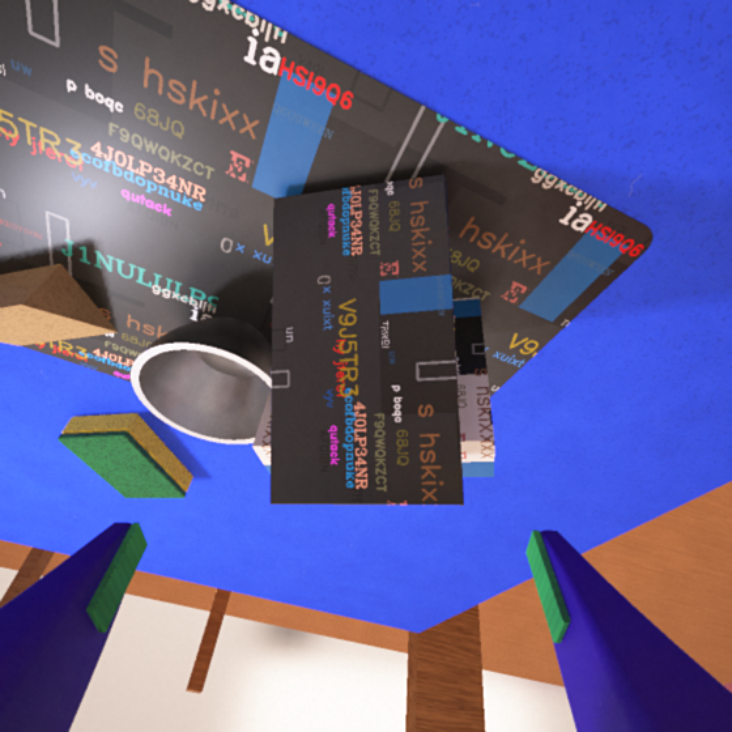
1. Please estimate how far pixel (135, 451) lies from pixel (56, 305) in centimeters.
16.5 cm.
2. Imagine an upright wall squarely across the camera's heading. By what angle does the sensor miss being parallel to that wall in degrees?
43°.
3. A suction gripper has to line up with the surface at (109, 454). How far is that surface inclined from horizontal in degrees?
0°.
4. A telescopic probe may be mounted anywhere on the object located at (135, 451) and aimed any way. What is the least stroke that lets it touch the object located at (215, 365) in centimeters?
9.3 cm.
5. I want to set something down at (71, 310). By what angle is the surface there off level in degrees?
89°.
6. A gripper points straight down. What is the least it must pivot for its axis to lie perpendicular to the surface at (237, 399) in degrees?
62°.
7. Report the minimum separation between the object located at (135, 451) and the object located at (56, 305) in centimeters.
8.7 cm.
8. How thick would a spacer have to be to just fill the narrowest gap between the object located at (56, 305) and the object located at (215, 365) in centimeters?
4.7 cm.
